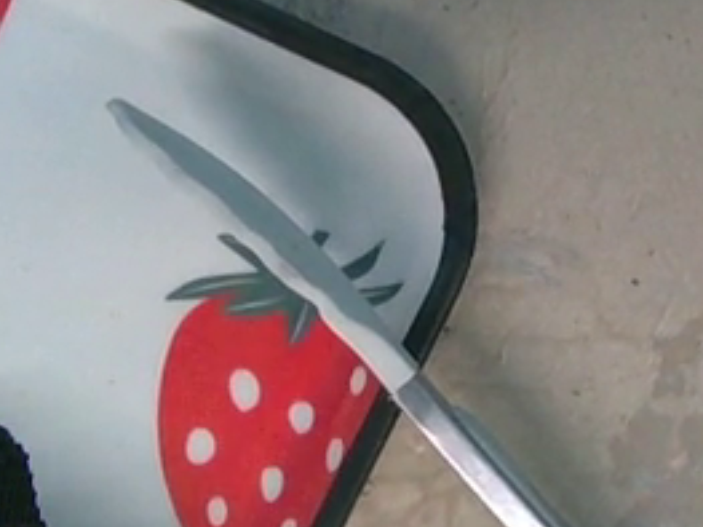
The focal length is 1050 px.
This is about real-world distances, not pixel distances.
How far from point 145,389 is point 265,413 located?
0.030 m

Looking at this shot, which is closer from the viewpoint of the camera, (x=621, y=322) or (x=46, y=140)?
(x=621, y=322)

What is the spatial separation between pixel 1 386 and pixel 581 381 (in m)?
0.143

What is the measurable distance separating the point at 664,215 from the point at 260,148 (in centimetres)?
10.6

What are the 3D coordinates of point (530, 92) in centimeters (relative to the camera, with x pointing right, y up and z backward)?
(4.8, 4.5, -27.4)

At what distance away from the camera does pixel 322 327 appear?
270 mm

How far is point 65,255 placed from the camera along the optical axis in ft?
0.927

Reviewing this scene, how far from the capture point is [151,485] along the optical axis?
0.272m

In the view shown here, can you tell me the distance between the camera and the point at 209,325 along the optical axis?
0.900 feet

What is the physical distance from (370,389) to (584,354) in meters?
0.054

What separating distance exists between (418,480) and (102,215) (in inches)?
4.11

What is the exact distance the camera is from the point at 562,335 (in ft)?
0.870

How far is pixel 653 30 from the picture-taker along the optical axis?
27.2 cm

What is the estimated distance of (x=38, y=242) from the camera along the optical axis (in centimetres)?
28.4

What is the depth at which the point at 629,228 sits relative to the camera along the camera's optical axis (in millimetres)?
266

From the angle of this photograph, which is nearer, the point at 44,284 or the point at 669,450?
the point at 669,450

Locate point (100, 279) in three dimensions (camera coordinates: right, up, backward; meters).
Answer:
(-0.062, -0.003, -0.280)

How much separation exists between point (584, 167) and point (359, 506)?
0.333ft

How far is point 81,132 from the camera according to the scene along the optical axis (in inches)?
11.27

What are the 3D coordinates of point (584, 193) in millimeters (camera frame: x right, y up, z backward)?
(61, 18, -269)
